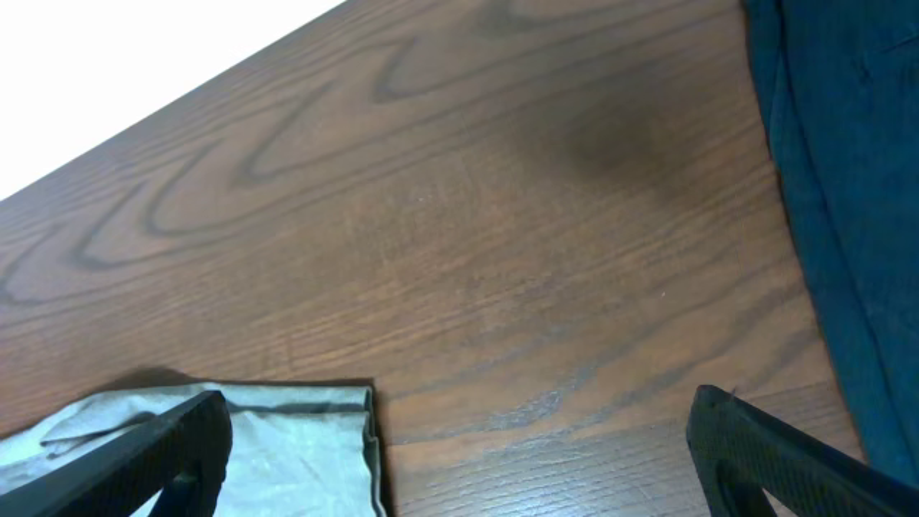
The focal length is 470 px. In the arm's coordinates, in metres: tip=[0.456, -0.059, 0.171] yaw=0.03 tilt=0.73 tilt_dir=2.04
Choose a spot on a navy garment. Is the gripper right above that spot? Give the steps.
Navy garment: at (834, 48)
Spot straight below the gripper: (569, 386)
Error right in the picture ≈ 0.142 m
Error up in the picture ≈ 0.168 m
Picture right, in the arm's axes = (cos(yaw), sin(yaw)) = (cos(0.03), sin(0.03)) = (1.000, 0.030)
Picture up, in the arm's axes = (-sin(yaw), cos(yaw)) = (-0.030, 1.000)
Move = error right · picture right + error up · picture up = 0.142 · (1.000, 0.030) + 0.168 · (-0.030, 1.000) = (0.137, 0.172) m
Target = tip + move = (0.456, -0.059) + (0.137, 0.172) = (0.593, 0.113) m
Length of the move = √(0.137² + 0.172²) = 0.220 m
Lined up (within 0.02 m)? 0.220 ≥ 0.02, so no
